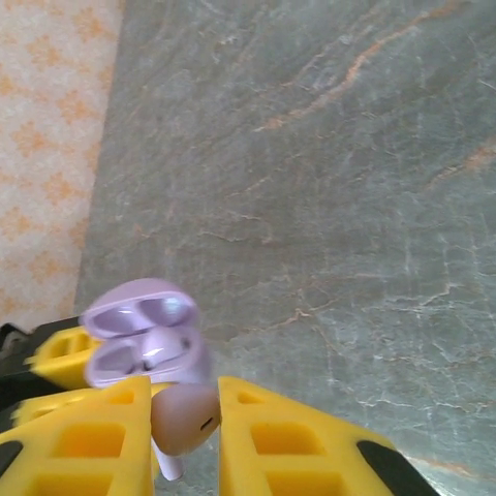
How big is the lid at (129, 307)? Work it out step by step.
Physical span ≈ 4.6 cm
Endpoints: (81, 315), (191, 298)
Span in pixels = √((191 − 81)² + (315 − 298)²) = 111 px
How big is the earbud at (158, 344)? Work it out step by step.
Physical span ≈ 1.6 cm
Endpoints: (141, 353), (180, 335)
Span in pixels = √((180 − 141)² + (353 − 335)²) = 43 px
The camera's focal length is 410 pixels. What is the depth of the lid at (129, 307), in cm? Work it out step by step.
Depth = focal length × physical span ÷ span in pixels = 410 × 4.6 ÷ 111 = 17.0 cm
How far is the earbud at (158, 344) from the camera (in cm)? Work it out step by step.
Depth = focal length × physical span ÷ span in pixels = 410 × 1.6 ÷ 43 = 15.3 cm
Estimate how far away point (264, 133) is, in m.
0.36
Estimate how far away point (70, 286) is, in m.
0.76
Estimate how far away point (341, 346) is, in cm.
27.4
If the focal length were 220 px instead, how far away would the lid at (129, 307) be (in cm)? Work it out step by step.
Depth = focal length × physical span ÷ span in pixels = 220 × 4.6 ÷ 111 = 9.1 cm
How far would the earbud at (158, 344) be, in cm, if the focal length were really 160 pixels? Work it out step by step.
Depth = focal length × physical span ÷ span in pixels = 160 × 1.6 ÷ 43 = 6.0 cm
